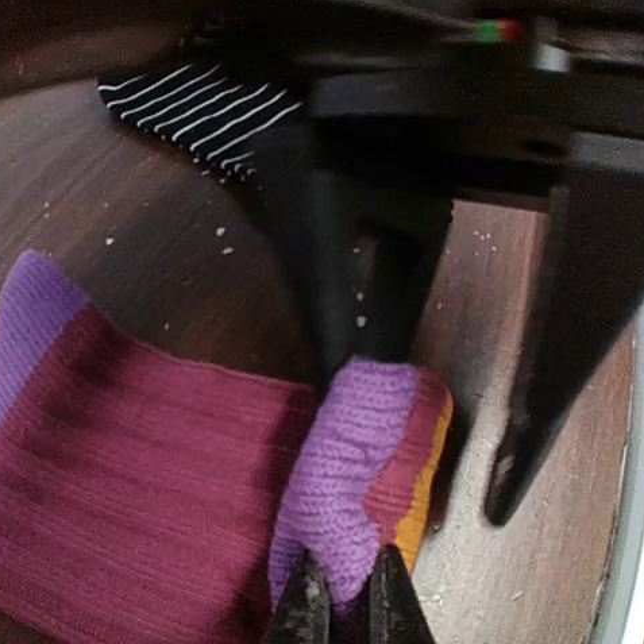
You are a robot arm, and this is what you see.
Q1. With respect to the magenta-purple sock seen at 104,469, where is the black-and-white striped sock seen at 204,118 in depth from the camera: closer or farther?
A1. Farther

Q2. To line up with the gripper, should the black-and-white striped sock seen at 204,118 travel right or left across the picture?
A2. Right

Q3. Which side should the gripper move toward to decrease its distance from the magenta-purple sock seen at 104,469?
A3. Left

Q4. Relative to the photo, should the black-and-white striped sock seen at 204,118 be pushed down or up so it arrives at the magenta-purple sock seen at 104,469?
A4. Down

